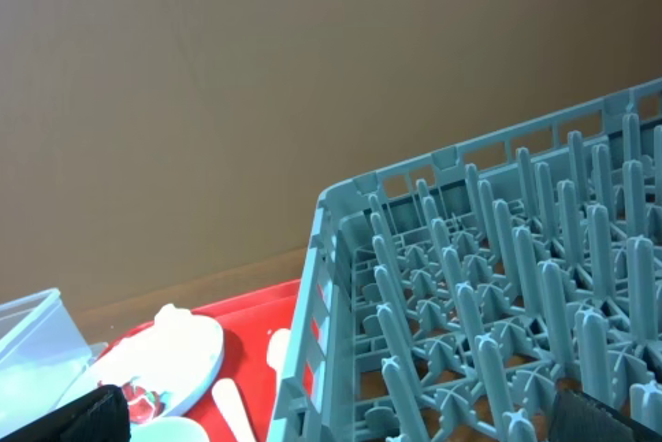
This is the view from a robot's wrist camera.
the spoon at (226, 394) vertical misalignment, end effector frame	Down: 8.5 inches
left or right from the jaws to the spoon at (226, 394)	Left
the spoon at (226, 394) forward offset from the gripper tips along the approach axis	9.2 inches
